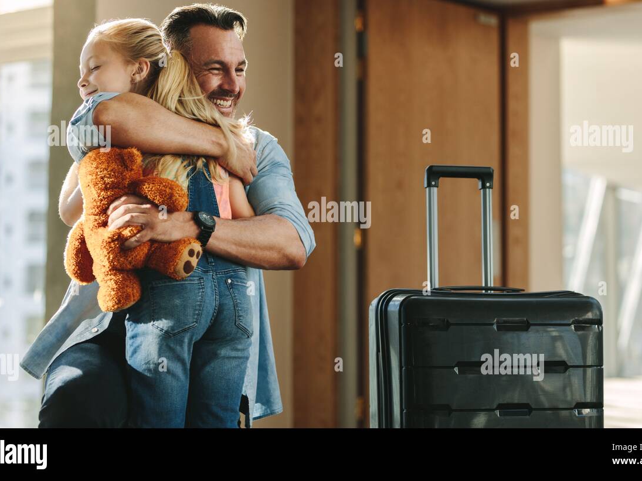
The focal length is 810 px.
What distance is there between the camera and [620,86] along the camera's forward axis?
5982 millimetres

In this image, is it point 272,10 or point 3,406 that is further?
point 272,10

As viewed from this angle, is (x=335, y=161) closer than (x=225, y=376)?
No

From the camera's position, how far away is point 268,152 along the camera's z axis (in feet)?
6.91

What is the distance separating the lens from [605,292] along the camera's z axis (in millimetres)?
7280

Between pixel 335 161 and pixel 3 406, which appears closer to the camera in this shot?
pixel 3 406

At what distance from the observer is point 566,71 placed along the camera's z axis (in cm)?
597

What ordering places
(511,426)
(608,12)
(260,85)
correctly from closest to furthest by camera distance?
(511,426), (260,85), (608,12)

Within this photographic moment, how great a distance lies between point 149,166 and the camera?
187cm

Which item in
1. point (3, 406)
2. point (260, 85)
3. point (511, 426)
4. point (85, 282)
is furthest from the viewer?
point (260, 85)

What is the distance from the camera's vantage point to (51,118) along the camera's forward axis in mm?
2586

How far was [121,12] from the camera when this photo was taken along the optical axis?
248 cm

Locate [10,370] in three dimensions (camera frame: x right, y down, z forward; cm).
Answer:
(-93, 39, 247)

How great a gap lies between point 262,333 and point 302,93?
1.58 metres

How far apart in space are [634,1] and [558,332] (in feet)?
8.44

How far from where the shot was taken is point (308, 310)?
336 centimetres

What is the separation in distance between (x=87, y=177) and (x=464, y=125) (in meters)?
2.20

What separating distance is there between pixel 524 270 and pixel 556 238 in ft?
1.20

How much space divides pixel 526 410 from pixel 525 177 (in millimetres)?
2426

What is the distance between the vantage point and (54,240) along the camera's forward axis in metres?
2.51

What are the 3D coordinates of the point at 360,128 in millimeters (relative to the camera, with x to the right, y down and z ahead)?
(167, -470, 3411)

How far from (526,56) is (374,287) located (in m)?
1.45
